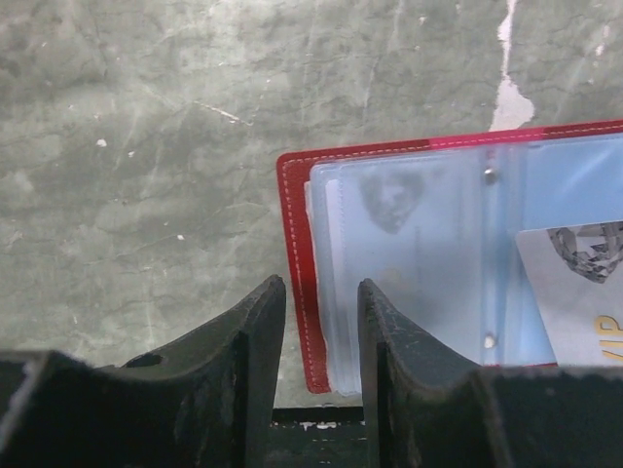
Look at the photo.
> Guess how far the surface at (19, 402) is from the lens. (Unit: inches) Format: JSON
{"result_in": 1.3}
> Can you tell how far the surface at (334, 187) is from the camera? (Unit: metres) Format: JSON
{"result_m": 0.152}
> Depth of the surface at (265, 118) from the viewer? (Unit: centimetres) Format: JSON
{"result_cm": 15.7}
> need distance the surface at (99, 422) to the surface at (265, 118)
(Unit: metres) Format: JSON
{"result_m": 0.131}
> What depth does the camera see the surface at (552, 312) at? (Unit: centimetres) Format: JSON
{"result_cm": 15.1}
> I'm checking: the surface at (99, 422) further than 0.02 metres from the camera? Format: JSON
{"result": true}
